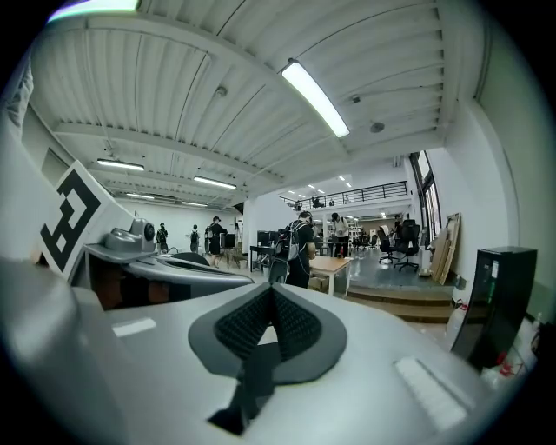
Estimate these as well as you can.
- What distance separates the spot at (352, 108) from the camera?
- 1.52 metres
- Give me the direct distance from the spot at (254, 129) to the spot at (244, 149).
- 0.63 metres
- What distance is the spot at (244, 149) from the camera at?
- 2.61 metres
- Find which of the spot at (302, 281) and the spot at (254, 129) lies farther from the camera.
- the spot at (254, 129)
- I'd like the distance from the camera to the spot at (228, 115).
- 1.66 metres
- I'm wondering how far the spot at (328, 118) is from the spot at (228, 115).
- 1.50 metres
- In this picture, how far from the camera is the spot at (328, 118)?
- 1.40 metres
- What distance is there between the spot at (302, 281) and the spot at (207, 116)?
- 2.88 metres
